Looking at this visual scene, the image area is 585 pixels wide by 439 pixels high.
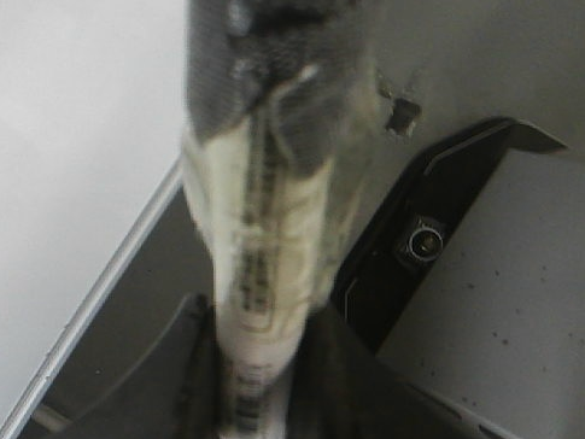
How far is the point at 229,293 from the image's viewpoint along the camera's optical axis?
0.09m

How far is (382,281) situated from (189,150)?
845 millimetres

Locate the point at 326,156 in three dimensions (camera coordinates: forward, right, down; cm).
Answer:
(7.0, 0.4, -0.7)

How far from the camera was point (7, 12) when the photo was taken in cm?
26.7

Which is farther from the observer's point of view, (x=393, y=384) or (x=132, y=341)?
(x=132, y=341)

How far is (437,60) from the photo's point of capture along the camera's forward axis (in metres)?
1.02

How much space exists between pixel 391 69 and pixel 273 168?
993 mm

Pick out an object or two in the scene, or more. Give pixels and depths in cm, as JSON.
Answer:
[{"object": "grey plate", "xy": [525, 292], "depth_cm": 65.9}, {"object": "white marker", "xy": [265, 209], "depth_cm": 7.4}, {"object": "round lens", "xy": [425, 238], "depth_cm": 85.9}]

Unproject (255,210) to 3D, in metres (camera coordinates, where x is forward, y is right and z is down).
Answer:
(0.074, -0.005, -0.001)

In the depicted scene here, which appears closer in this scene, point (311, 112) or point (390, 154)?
point (311, 112)

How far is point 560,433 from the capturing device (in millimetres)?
530

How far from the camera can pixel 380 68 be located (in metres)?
1.01

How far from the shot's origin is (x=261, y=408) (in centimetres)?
10.5

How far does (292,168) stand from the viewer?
0.07 meters

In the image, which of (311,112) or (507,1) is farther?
(507,1)

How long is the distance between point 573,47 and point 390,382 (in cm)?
108.7

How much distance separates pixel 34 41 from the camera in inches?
11.13
